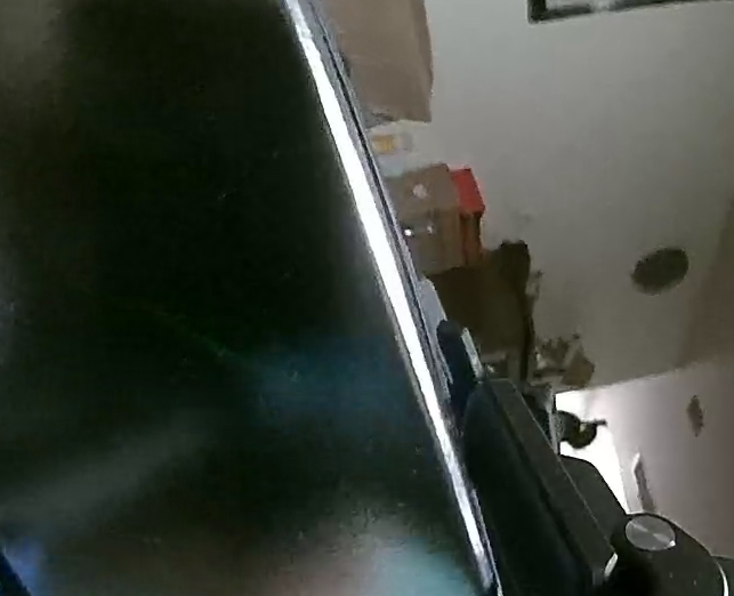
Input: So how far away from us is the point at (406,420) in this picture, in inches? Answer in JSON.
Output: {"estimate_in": 2.9}
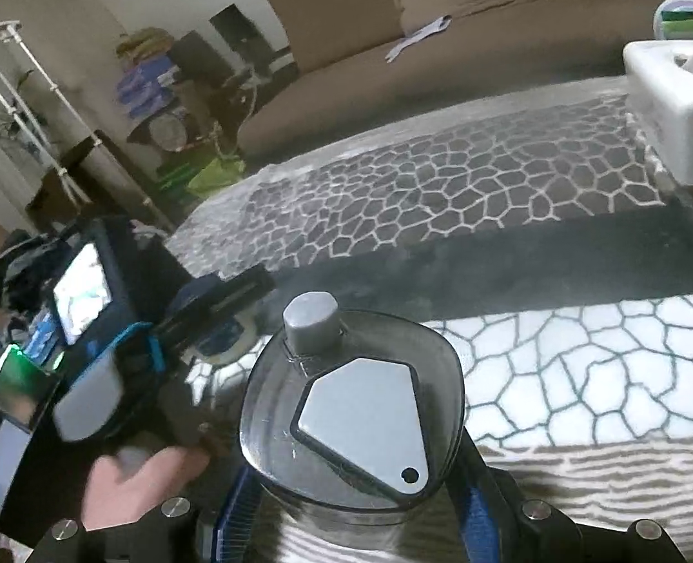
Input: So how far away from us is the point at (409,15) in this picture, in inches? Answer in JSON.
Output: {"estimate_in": 46.5}
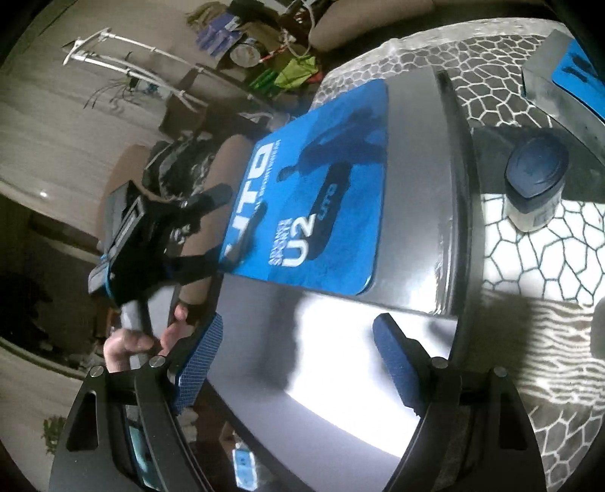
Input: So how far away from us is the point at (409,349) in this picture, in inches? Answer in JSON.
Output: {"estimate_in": 3.2}
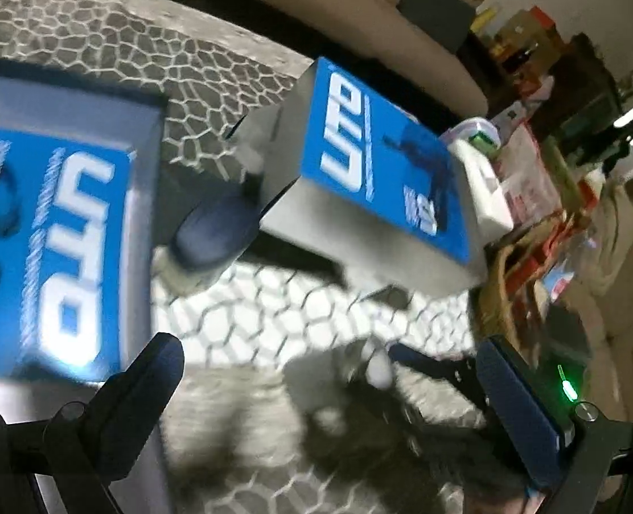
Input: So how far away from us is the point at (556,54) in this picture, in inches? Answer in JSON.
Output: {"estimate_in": 62.0}
